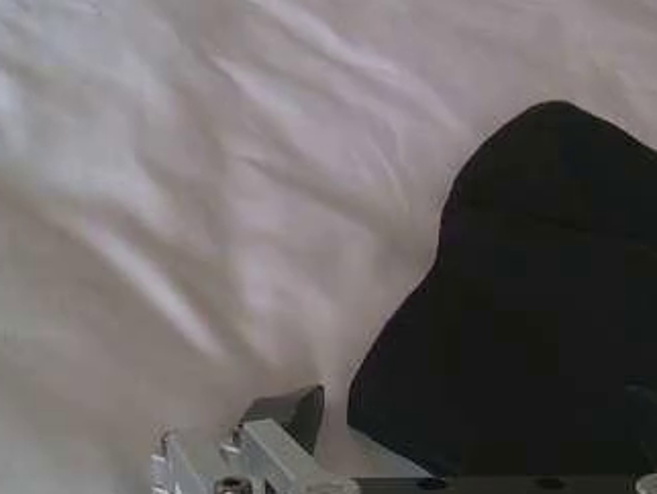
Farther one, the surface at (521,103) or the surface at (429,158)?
surface at (521,103)
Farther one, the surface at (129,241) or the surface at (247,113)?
surface at (247,113)
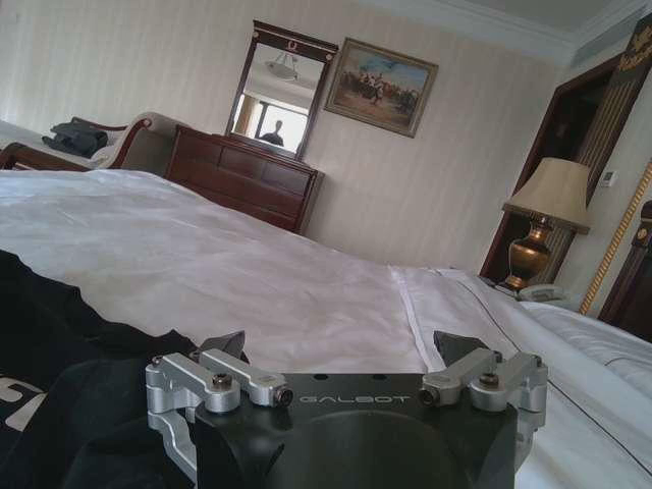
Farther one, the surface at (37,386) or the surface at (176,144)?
surface at (176,144)
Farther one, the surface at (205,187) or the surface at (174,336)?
surface at (205,187)
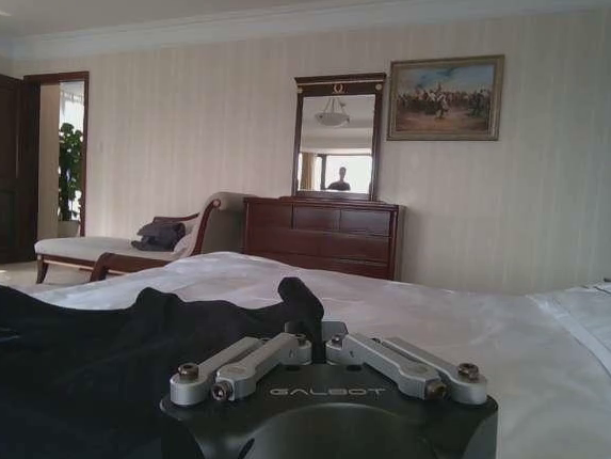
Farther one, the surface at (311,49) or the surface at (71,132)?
surface at (71,132)
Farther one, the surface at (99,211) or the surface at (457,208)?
surface at (99,211)
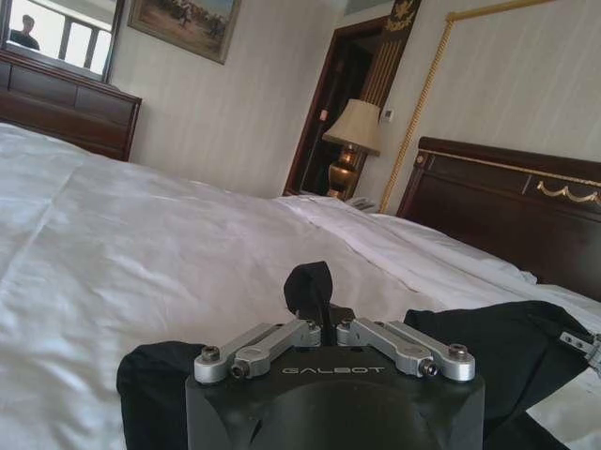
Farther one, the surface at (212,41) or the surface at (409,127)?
surface at (212,41)
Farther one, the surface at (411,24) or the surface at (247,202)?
surface at (411,24)
